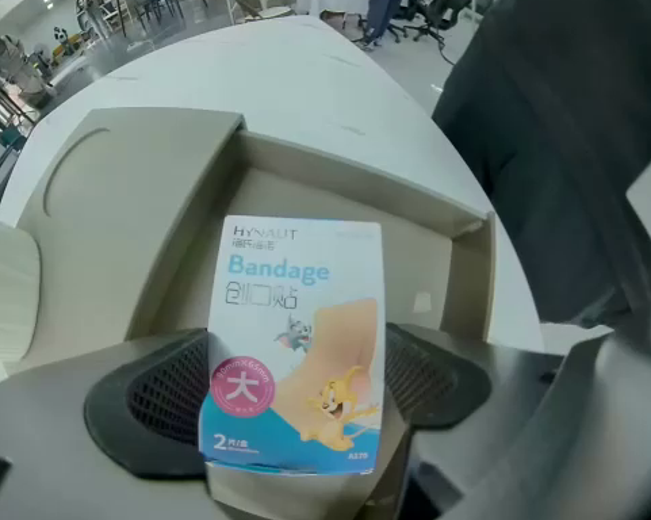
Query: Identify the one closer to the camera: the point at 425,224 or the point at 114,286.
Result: point at 114,286
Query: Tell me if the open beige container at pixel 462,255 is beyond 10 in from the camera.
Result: No
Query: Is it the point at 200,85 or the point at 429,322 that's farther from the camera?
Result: point at 200,85
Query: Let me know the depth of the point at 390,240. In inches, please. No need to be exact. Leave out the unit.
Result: 5
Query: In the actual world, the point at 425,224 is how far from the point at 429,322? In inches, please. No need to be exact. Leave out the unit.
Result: 3
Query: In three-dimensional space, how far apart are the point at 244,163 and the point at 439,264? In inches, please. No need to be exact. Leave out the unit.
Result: 6
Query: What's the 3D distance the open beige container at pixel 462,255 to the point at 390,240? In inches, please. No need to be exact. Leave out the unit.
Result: 2
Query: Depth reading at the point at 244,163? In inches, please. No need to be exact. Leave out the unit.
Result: 5
